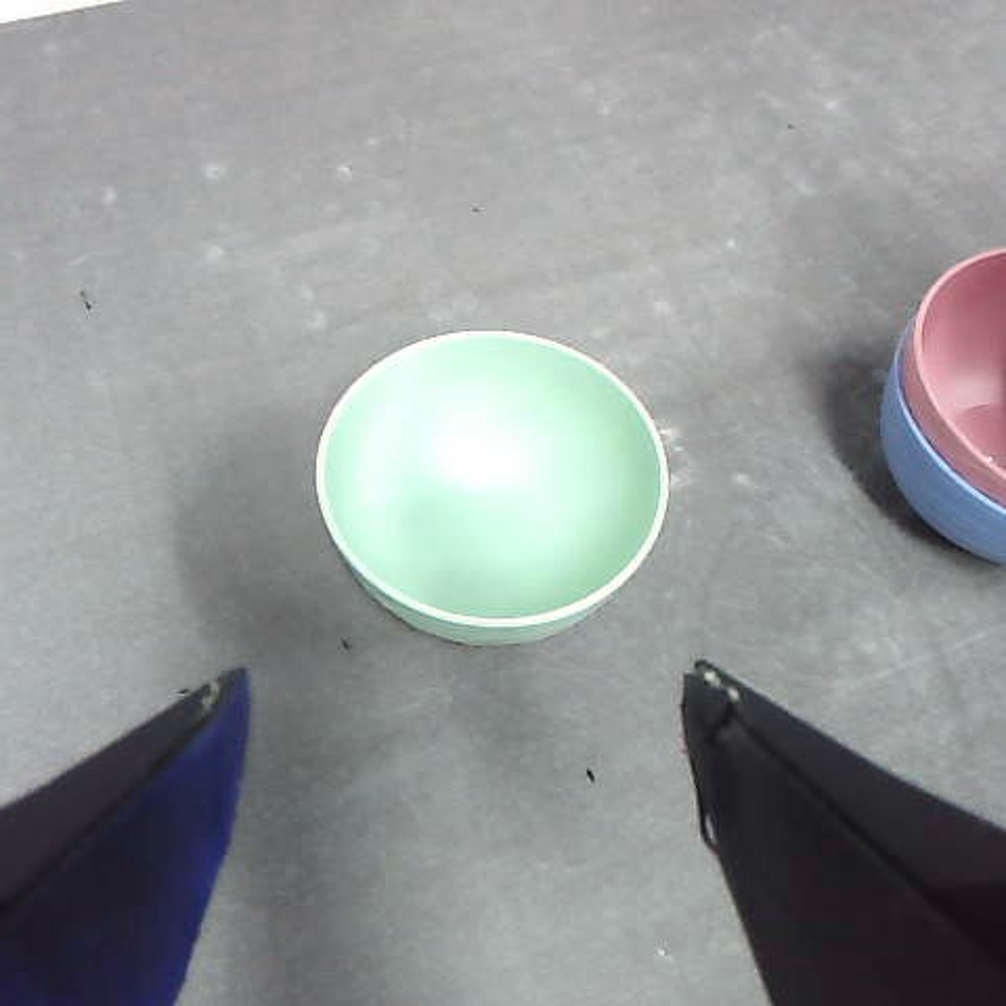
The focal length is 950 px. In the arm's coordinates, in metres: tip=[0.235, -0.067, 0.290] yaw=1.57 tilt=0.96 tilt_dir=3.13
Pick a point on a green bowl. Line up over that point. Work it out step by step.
Green bowl: pixel (491, 466)
Going straight down, the gripper lands at: (466, 998)
Error right in the picture ≈ 0.013 m
Error up in the picture ≈ 0.236 m
Picture right, in the arm's axes = (cos(yaw), sin(yaw)) = (cos(1.57), sin(1.57)) = (0.001, 1.000)
Picture up, in the arm's axes = (-sin(yaw), cos(yaw)) = (-1.000, 0.001)
Move = error right × picture right + error up × picture up = 0.013 × (0.001, 1.000) + 0.236 × (-1.000, 0.001) = (-0.236, 0.013) m
Goal = tip + move = (0.235, -0.067) + (-0.236, 0.013) = (-0.001, -0.054) m
Distance to move = √((-0.236)² + 0.013²) = 0.236 m
Lined up to begin with (within 0.02 m)? 0.236 ≥ 0.02, so no
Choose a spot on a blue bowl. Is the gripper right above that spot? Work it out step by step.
Blue bowl: pixel (963, 514)
Going straight down, the gripper lands at: (466, 998)
Error right in the picture ≈ 0.215 m
Error up in the picture ≈ 0.177 m
Picture right, in the arm's axes = (cos(yaw), sin(yaw)) = (cos(1.57), sin(1.57)) = (0.001, 1.000)
Picture up, in the arm's axes = (-sin(yaw), cos(yaw)) = (-1.000, 0.001)
Move = error right × picture right + error up × picture up = 0.215 × (0.001, 1.000) + 0.177 × (-1.000, 0.001) = (-0.177, 0.215) m
Goal = tip + move = (0.235, -0.067) + (-0.177, 0.215) = (0.058, 0.148) m
Distance to move = √((-0.177)² + 0.215²) = 0.278 m
Lined up (within 0.02 m)? 0.278 ≥ 0.02, so no
